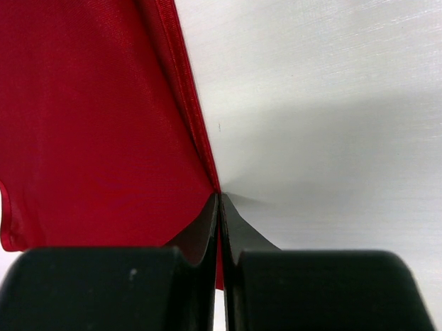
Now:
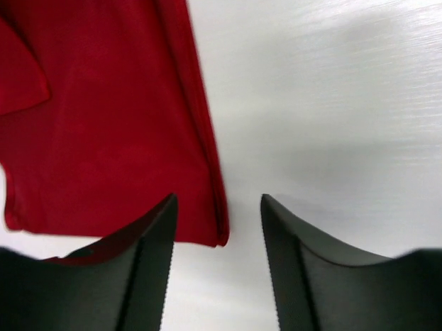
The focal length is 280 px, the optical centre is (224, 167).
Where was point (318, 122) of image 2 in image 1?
[373, 131]
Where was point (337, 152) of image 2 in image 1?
[401, 169]
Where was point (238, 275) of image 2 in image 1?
hidden
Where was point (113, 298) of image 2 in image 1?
on the gripper
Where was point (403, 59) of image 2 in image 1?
out of view
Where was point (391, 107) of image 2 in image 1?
out of view
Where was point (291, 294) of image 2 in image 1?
on the gripper
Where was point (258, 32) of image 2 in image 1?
[282, 11]
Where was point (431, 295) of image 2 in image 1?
on the gripper
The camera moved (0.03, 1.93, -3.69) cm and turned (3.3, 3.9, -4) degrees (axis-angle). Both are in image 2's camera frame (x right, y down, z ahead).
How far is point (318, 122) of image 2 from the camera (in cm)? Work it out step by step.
Same point in image 1: (373, 131)
Lens distortion: small
With the camera's turn undone = (373, 131) rotated by (-3.3, -3.9, 4) degrees = (350, 158)
Shift in y = 158 - 122 = 36 px
Pixels from centre = 158 - 167 = -9 px
Depth = (focal length * move down - pixels from centre * move ahead) / shift = (280 * 1.93 - (-9) * (-3.69)) / 36 = (540.4 - 33.21) / 36 = 507.19 / 36 = 14.1 cm
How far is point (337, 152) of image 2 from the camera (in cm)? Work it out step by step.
Same point in image 1: (401, 169)
Lens distortion: small
With the camera's turn undone = (401, 169) rotated by (-3.3, -3.9, 4) degrees = (375, 196)
Shift in y = 196 - 152 = 44 px
Pixels from centre = 196 - 167 = 29 px
Depth = (focal length * move down - pixels from centre * move ahead) / shift = (280 * 1.93 - 29 * (-3.69)) / 44 = (540.4 - (-107.01)) / 44 = 647.41 / 44 = 14.7 cm
